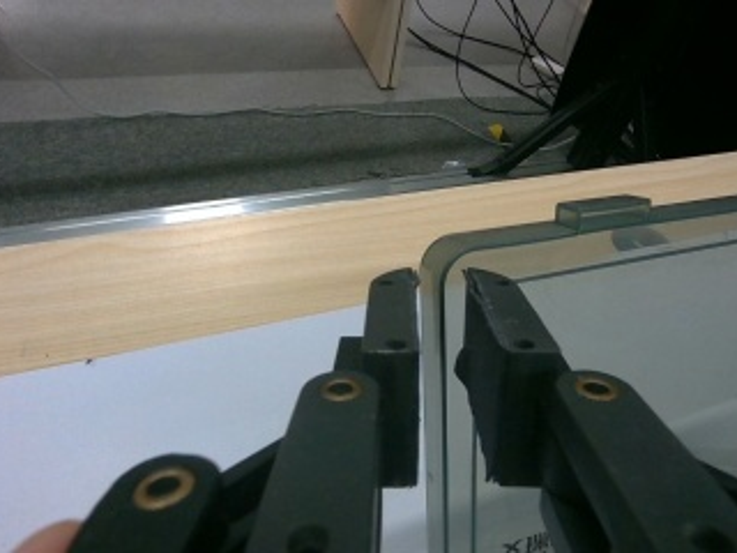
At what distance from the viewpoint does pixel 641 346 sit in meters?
0.16

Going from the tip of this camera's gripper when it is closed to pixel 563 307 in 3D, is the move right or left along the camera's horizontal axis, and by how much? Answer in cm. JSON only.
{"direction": "right", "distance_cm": 4.1}

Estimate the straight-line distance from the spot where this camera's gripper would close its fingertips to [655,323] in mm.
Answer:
93

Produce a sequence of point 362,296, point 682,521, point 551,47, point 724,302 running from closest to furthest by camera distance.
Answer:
point 682,521
point 724,302
point 362,296
point 551,47

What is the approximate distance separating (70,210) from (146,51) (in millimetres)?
720

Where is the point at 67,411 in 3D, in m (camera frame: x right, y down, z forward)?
(-0.125, 0.056, 0.215)

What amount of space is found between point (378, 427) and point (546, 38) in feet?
6.56

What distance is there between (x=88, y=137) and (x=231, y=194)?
1.351 ft

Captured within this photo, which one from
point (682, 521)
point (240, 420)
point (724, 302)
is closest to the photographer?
point (682, 521)

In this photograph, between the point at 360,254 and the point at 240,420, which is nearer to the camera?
the point at 240,420

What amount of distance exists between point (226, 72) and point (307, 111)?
0.31 m

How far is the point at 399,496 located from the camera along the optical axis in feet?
0.68

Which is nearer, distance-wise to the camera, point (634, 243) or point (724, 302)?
point (634, 243)

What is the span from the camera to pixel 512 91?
1.74 m

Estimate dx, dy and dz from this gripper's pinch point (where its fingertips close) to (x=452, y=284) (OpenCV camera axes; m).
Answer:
(0.003, -0.006, 0.004)

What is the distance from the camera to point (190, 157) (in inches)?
51.72

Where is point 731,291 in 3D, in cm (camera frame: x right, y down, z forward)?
(12.6, 0.5, 16.5)

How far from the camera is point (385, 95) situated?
1.62m

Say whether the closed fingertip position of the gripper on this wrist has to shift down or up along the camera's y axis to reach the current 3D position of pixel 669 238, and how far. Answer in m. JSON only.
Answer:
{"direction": "up", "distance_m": 0.019}

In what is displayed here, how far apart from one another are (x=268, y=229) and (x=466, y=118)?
1.42 metres

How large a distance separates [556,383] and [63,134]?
1520mm

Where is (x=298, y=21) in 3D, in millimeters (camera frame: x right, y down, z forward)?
(-257, -942, 1862)

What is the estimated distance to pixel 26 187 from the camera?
3.860 ft

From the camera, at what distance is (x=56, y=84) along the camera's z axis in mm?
1440

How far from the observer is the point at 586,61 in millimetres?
1193

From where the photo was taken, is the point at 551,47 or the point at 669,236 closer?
the point at 669,236

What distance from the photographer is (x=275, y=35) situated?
177.6 cm
